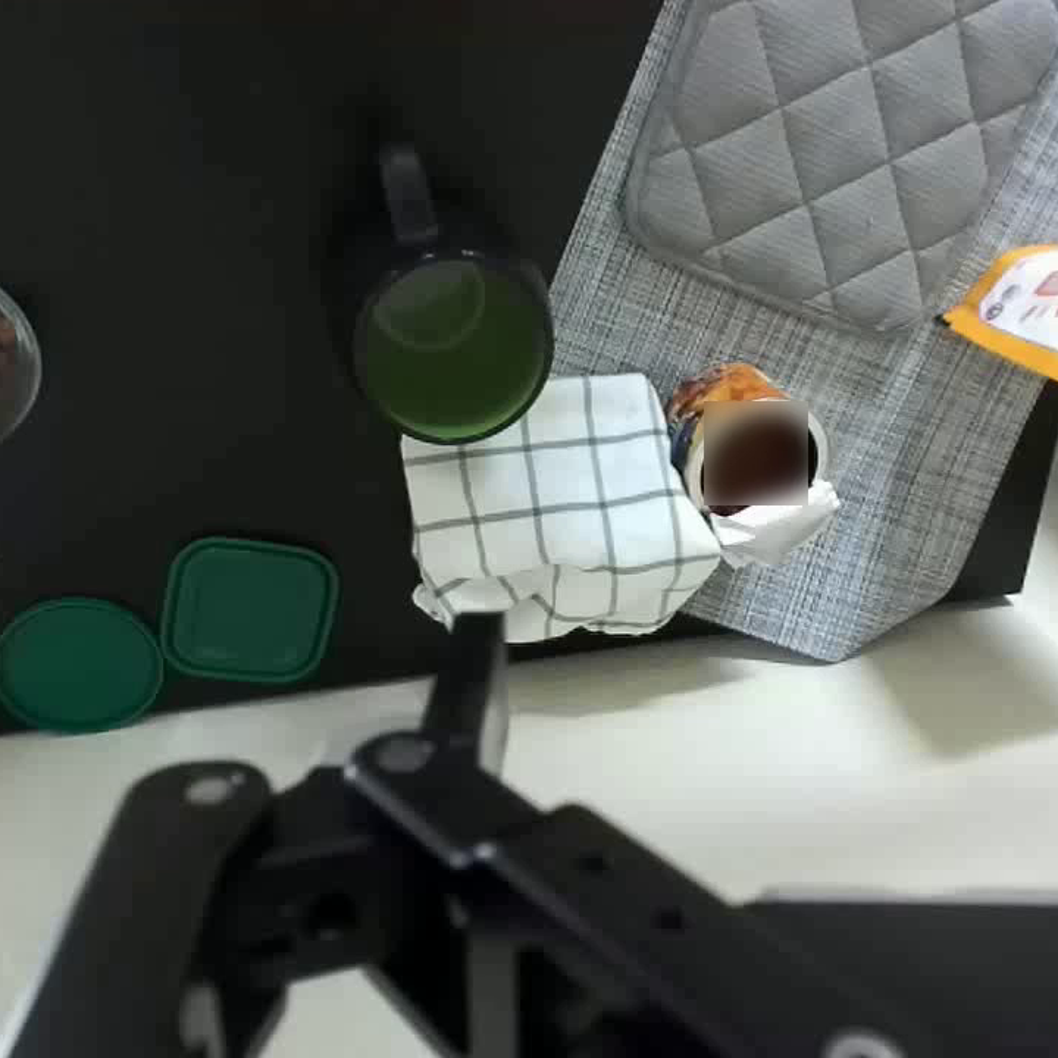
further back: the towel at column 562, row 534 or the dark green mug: The towel
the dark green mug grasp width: 10.5 centimeters
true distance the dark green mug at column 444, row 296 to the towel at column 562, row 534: 16.8 centimeters
